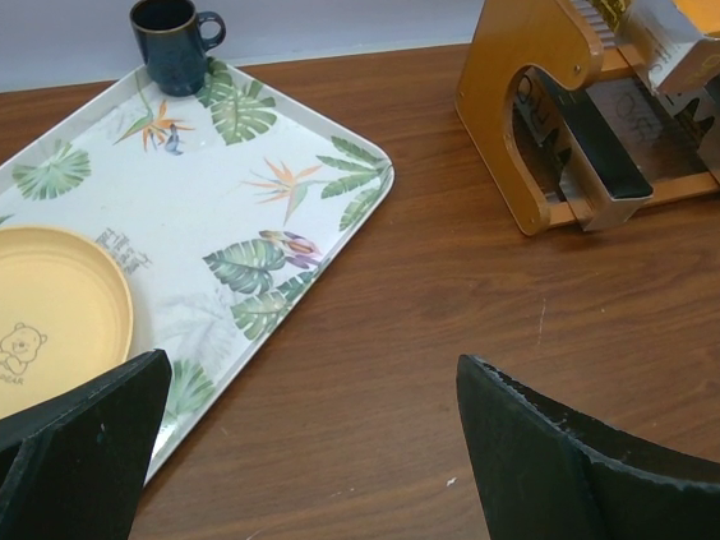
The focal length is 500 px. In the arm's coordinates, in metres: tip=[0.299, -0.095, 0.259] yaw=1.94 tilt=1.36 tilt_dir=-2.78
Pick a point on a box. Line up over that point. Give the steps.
Box: pixel (675, 19)
Spot straight below the gripper: (315, 483)
Offset right in the picture ≈ 0.225 m
Offset up in the picture ≈ 0.245 m
Picture right, in the arm's axes = (cos(yaw), sin(yaw)) = (cos(1.94), sin(1.94)) = (-0.361, 0.933)
Picture up, in the arm's axes = (-sin(yaw), cos(yaw)) = (-0.933, -0.361)
Move = offset right × picture right + offset up × picture up = 0.225 × (-0.361, 0.933) + 0.245 × (-0.933, -0.361) = (-0.310, 0.121) m
Target = tip + move = (0.299, -0.095) + (-0.310, 0.121) = (-0.011, 0.026) m
Length of the move = √((-0.310)² + 0.121²) = 0.333 m
Lined up already (within 0.02 m)? 0.333 ≥ 0.02, so no
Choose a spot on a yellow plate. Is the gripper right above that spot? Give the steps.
Yellow plate: pixel (28, 304)
Spot straight below the gripper: (315, 483)
Offset right in the picture ≈ -0.236 m
Offset up in the picture ≈ 0.132 m
Picture right, in the arm's axes = (cos(yaw), sin(yaw)) = (cos(1.94), sin(1.94)) = (-0.361, 0.933)
Picture up, in the arm's axes = (-sin(yaw), cos(yaw)) = (-0.933, -0.361)
Move = offset right × picture right + offset up × picture up = -0.236 × (-0.361, 0.933) + 0.132 × (-0.933, -0.361) = (-0.038, -0.268) m
Target = tip + move = (0.299, -0.095) + (-0.038, -0.268) = (0.261, -0.363) m
Length of the move = √((-0.038)² + (-0.268)²) = 0.271 m
Lined up (within 0.02 m)? 0.271 ≥ 0.02, so no
